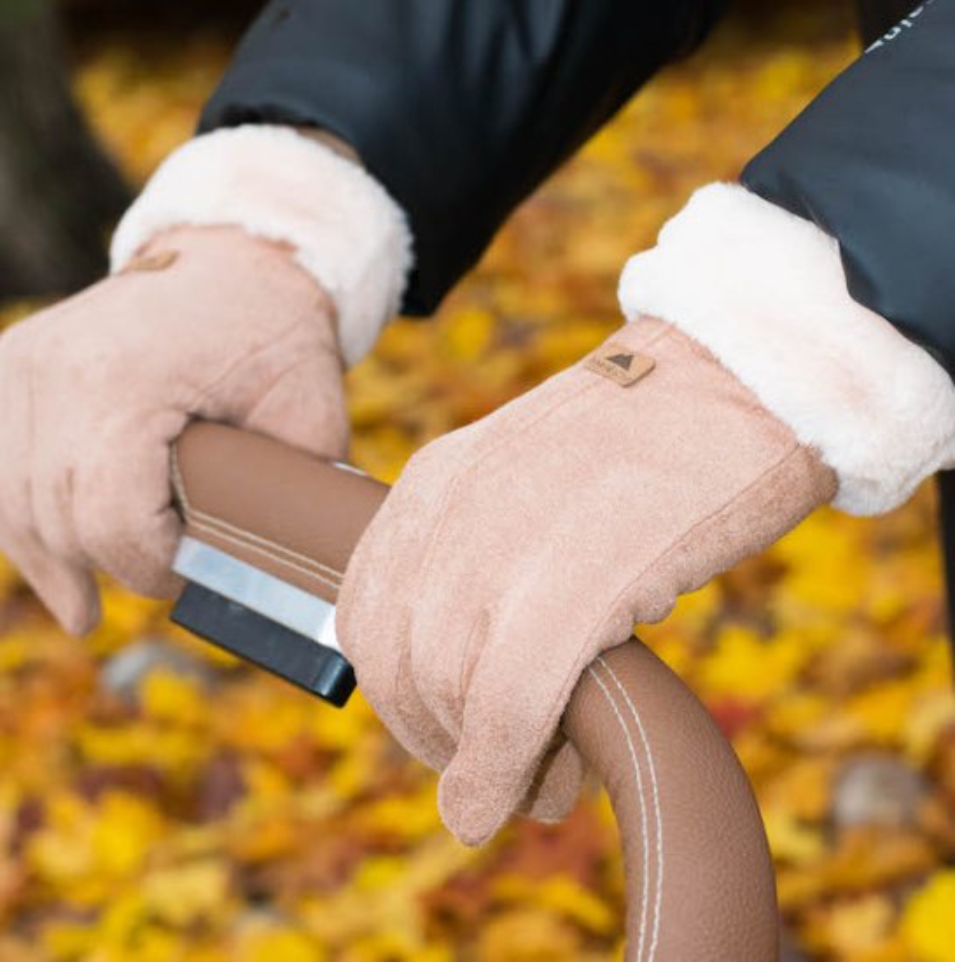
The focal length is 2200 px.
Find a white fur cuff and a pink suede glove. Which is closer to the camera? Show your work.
White fur cuff: pixel (285, 212), depth ≈ 80.8 cm
Pink suede glove: pixel (558, 555), depth ≈ 62.6 cm
Comparison: 62.6 < 80.8
Closer: pink suede glove
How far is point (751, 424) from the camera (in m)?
0.66
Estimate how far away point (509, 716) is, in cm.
61.8
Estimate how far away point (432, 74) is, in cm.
82.6
